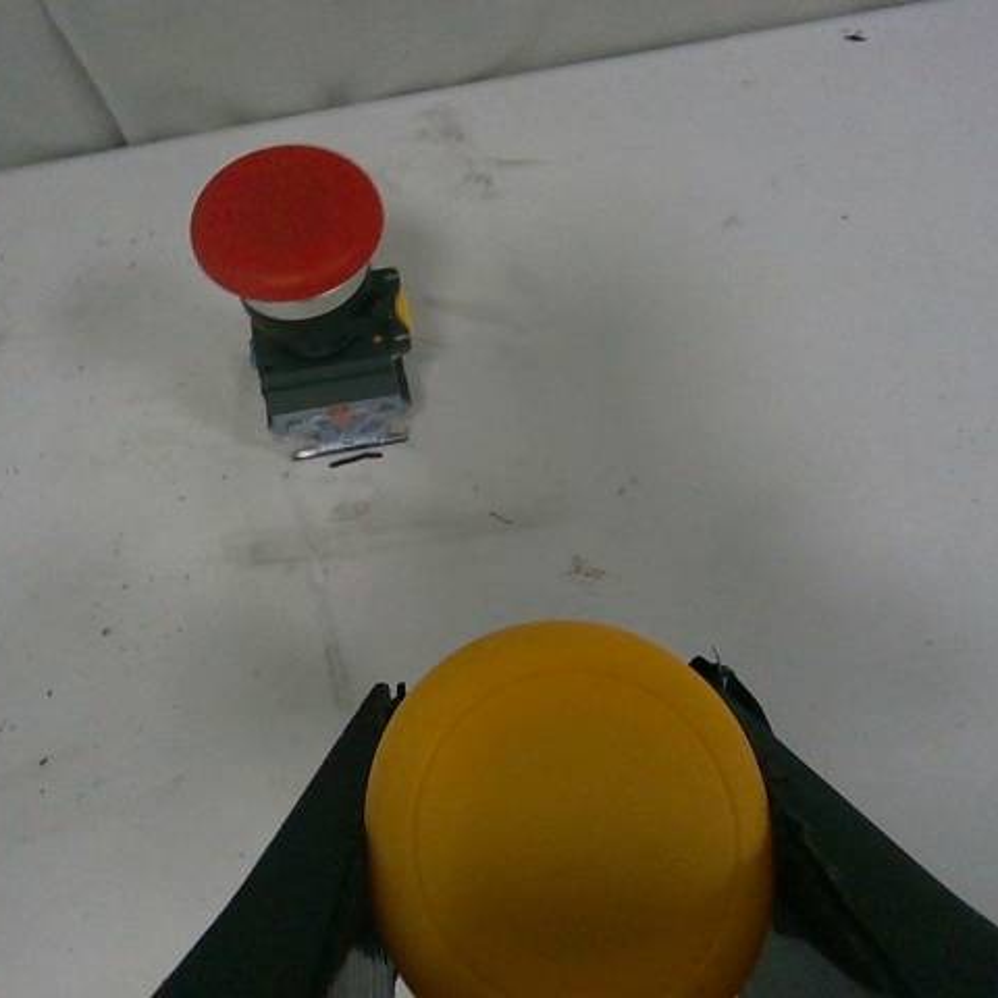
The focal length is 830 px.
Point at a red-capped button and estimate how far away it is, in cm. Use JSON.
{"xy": [287, 219], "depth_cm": 16.6}
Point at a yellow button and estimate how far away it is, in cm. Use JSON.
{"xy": [566, 805], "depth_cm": 7.2}
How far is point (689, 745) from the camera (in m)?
0.07
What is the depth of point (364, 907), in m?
0.07
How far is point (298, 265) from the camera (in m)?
0.16
